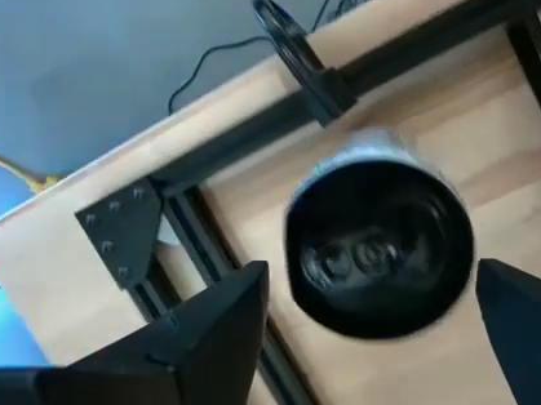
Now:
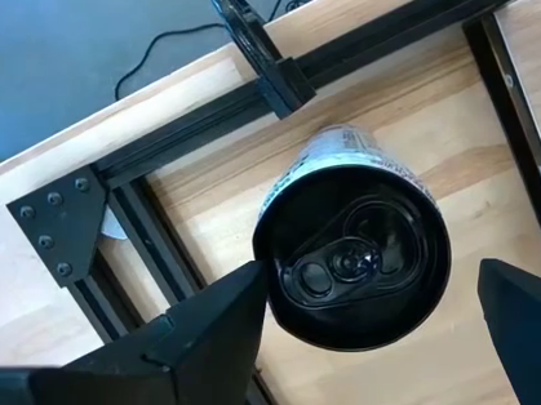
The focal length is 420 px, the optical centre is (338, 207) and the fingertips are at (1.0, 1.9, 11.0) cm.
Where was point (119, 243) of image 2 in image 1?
[173, 248]
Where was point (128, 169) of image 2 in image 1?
[181, 179]
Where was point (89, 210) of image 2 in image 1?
[146, 218]
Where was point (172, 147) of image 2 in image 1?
[221, 158]
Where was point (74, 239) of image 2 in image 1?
[133, 244]
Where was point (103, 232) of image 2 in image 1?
[159, 239]
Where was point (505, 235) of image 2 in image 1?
out of view
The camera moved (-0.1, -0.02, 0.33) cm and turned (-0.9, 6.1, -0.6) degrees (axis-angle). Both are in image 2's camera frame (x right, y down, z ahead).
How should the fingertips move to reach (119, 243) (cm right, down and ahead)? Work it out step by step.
In image 1: (173, 248)
Lens distortion: small
Without the rotation = (173, 248) rotated by (0.9, -6.1, 0.6) degrees = (119, 241)
Parallax in y = 241 − 243 = -2 px, too small to triangulate
Depth by eye ≈ 26.5 cm
Right of the camera ≈ -14.0 cm
Down from the camera ≈ 2.3 cm
Offset = (right, down, depth) − fingertips = (-14.0, 2.3, 26.5) − (1.0, 1.9, 11.0) = (-15.0, 0.4, 15.5) cm
Between the fingers? no
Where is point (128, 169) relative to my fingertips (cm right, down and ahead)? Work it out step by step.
In image 1: (181, 179)
Lens distortion: small
Without the rotation = (181, 179) rotated by (0.9, -6.1, 0.6) degrees = (128, 169)
Parallax in x = 128 − 128 = 0 px, too small to triangulate
Depth by eye ≈ 24.2 cm
Right of the camera = (x − centre x) × depth / focal length = (128 − 338) × 24.2 / 420 = -12.1 cm
Down from the camera = (y − centre y) × depth / focal length = (169 − 207) × 24.2 / 420 = -2.2 cm
Offset = (right, down, depth) − fingertips = (-12.1, -2.2, 24.2) − (1.0, 1.9, 11.0) = (-13.1, -4.1, 13.2) cm
Between the fingers? no
